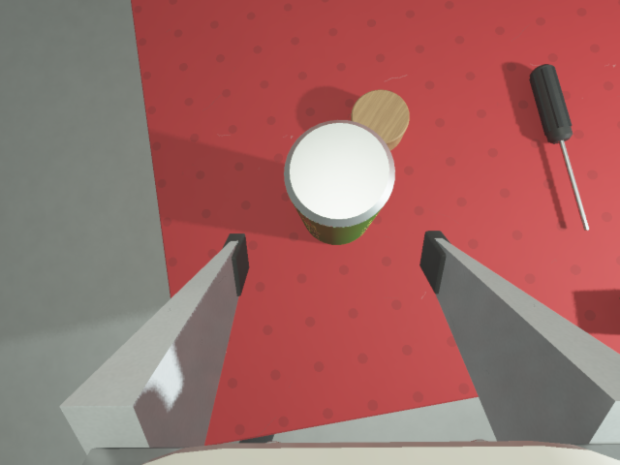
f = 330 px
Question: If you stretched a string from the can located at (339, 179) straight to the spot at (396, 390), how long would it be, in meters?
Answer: 0.204 m

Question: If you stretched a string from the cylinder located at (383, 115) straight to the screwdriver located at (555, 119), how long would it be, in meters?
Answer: 0.153 m

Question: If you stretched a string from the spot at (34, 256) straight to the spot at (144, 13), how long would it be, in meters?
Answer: 1.303 m

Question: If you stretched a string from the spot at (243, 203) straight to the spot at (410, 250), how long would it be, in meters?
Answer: 0.165 m

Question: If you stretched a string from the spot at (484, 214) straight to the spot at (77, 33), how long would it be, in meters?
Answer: 1.773 m

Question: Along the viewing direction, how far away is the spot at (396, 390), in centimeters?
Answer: 28.6 cm

